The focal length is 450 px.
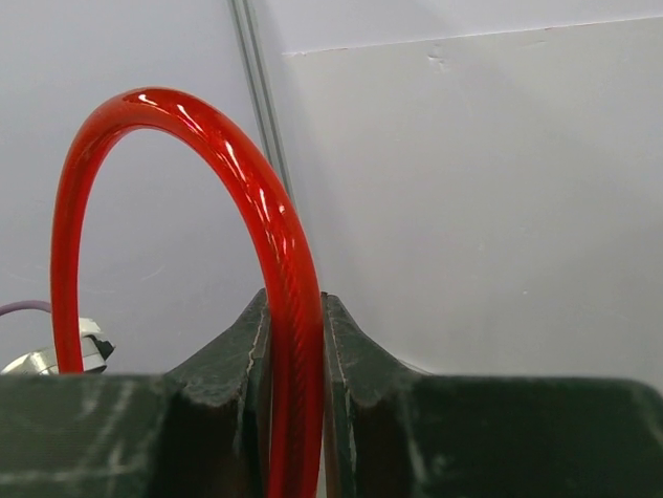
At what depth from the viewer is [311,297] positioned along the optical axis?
0.371ft

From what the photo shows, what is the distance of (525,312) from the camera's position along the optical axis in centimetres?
68.8

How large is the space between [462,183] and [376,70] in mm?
210

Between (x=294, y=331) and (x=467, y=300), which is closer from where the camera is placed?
(x=294, y=331)

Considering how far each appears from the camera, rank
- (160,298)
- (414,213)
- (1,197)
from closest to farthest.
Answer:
(1,197), (414,213), (160,298)

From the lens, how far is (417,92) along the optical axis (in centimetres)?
64.7

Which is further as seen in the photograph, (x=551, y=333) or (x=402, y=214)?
(x=402, y=214)

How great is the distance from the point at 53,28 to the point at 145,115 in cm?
63.3

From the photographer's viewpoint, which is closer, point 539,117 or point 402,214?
point 539,117

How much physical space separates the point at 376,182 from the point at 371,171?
0.021m

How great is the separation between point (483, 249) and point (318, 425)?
623 millimetres

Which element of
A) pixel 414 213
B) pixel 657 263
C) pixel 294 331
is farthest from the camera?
pixel 414 213

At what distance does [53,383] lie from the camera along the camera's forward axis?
33 millimetres

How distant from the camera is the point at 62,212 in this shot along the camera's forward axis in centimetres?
18.1

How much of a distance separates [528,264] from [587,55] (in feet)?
0.908

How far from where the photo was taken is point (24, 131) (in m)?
0.599

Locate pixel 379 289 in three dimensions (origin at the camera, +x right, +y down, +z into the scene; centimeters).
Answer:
(9.2, 8.0, 88.9)

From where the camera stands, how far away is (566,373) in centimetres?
68.6

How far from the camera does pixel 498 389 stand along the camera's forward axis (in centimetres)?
3.4

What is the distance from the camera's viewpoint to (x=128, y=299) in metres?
0.758

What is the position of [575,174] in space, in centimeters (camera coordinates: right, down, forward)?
(29.1, -8.9, 55.3)

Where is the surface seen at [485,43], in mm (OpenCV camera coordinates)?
(186, -249, 556)

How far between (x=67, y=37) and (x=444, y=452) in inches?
29.90
